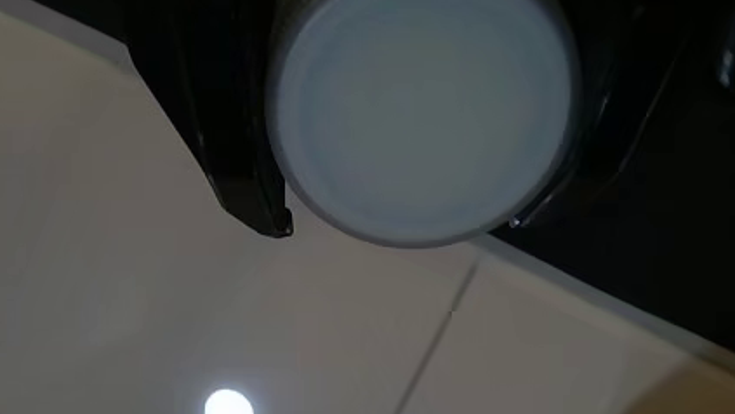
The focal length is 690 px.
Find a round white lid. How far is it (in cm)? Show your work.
Position in the image: (423, 82)
Edges: (271, 101), (572, 101)
Size in pixels = 572 − 271 = 301 px
Actual size ≈ 3.2 cm
Distance = focal length × actual size / size in pixels = 690 × 3.2 / 301 = 7.3 cm
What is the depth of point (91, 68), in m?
0.683
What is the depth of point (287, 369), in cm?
73.0
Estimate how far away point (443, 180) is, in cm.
7.9
